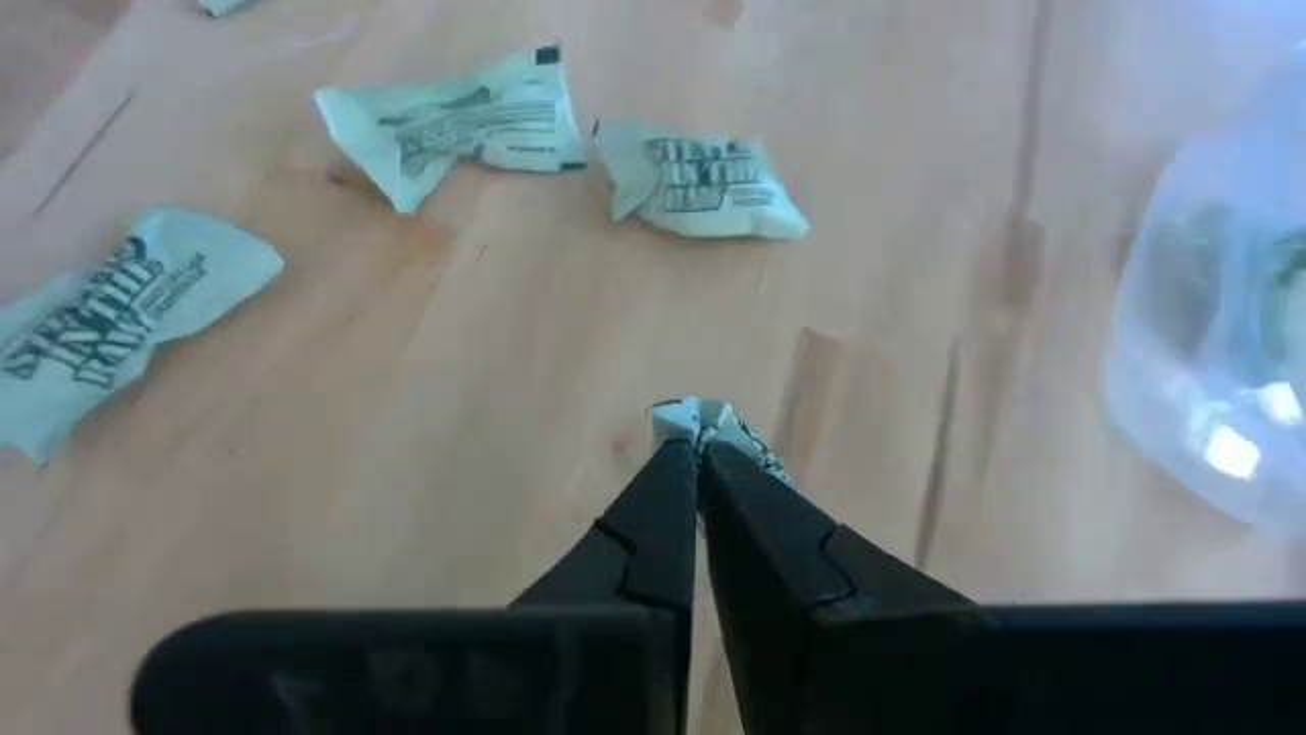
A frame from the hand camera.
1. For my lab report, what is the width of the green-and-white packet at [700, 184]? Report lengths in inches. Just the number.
1.0
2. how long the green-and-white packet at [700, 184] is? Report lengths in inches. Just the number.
1.9
